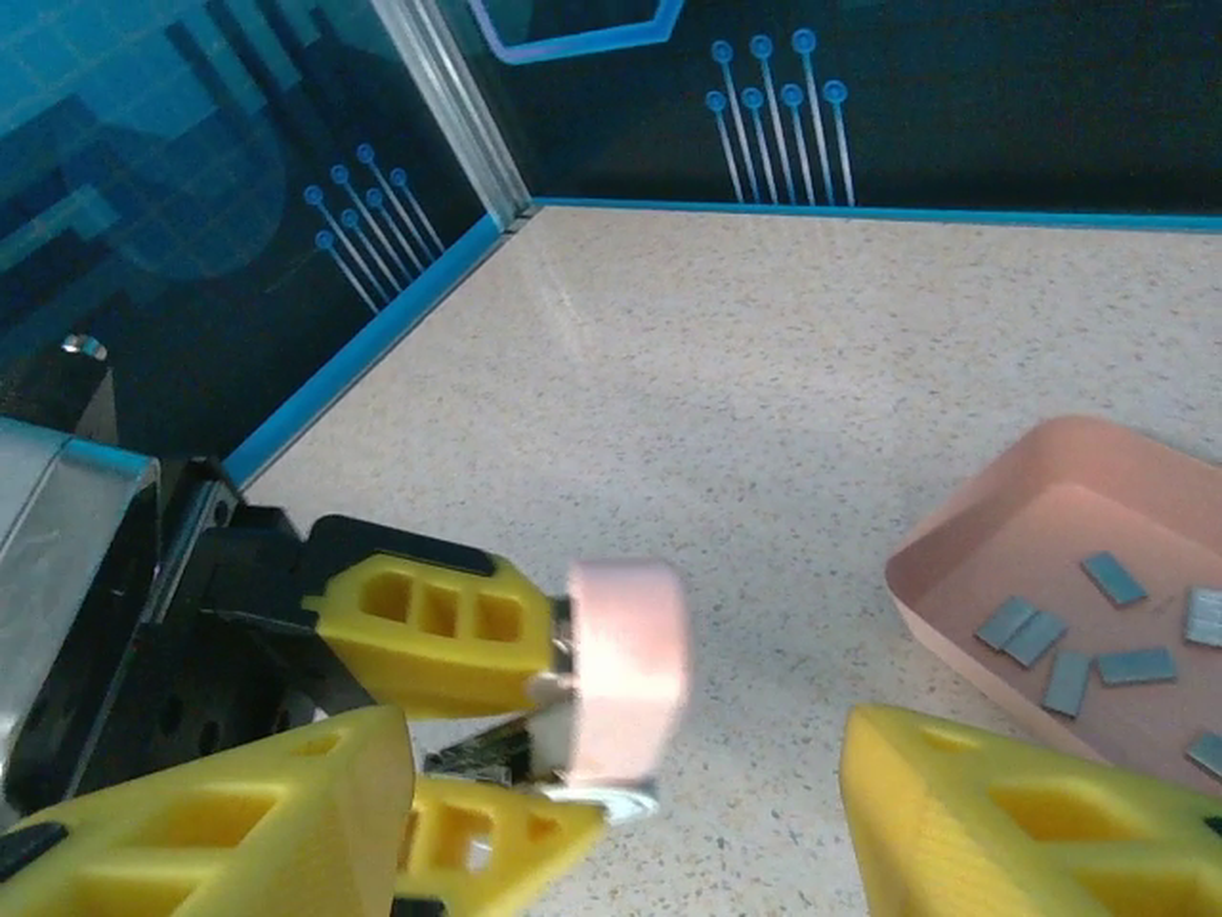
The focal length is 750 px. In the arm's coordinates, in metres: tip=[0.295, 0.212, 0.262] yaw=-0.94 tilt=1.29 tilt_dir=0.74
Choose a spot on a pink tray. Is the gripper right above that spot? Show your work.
Pink tray: pixel (1083, 486)
Where the gripper would land: below the image
Error right in the image ~ 0.152 m
Error up in the image ~ 0.213 m
Image right, in the arm's axes = (cos(yaw), sin(yaw)) = (cos(-0.94), sin(-0.94)) = (0.590, -0.808)
Image up, in the arm's axes = (-sin(yaw), cos(yaw)) = (0.808, 0.590)
Move = error right * image right + error up * image up = 0.152 * (0.590, -0.808) + 0.213 * (0.808, 0.590) = (0.262, 0.003) m
Goal = tip + move = (0.295, 0.212) + (0.262, 0.003) = (0.557, 0.215) m
Length of the move = sqrt(0.262**2 + 0.003**2) = 0.262 m
Lined up (within 0.02 m)? 0.262 >= 0.02, so no
